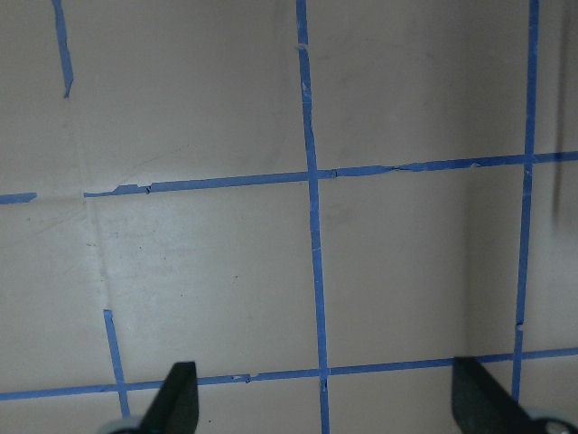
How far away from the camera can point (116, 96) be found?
43.8cm

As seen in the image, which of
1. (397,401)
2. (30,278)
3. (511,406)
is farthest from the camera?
(397,401)

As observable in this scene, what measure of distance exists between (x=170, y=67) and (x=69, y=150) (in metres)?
0.141

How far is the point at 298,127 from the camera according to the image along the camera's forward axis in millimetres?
449

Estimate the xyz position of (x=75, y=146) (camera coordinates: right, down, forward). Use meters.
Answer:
(-0.230, -0.075, 0.448)

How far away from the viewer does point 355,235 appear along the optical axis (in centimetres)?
47.6

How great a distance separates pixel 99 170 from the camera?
454 millimetres

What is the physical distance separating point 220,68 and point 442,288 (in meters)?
0.349

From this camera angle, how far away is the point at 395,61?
437 mm

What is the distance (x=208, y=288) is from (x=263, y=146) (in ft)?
0.577

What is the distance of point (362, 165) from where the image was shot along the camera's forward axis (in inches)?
18.07

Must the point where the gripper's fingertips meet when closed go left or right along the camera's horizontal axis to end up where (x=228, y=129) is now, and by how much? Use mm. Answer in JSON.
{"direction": "left", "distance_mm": 79}

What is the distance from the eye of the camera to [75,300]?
1.593ft

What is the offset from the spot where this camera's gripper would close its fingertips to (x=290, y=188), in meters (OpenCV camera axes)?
(-0.012, -0.089, 0.303)

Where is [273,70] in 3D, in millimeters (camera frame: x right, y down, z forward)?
(-18, -151, 436)

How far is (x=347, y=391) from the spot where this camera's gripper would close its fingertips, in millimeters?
396

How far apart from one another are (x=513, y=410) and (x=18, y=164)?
501mm

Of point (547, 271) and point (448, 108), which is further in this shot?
point (547, 271)

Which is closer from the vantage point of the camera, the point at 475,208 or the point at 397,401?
the point at 475,208

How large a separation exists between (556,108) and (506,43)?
90 millimetres

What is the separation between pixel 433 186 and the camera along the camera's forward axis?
0.466 m

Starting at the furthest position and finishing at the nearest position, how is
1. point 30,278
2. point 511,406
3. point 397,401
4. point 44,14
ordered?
point 397,401
point 30,278
point 44,14
point 511,406

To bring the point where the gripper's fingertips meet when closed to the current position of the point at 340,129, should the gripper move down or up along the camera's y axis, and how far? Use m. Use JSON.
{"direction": "up", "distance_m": 0.151}

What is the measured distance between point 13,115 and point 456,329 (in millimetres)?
550

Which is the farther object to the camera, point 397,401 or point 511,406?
point 397,401

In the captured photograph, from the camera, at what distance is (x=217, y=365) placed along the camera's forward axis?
50.7cm

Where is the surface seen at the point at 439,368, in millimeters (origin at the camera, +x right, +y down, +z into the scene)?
(182, 185, 514)
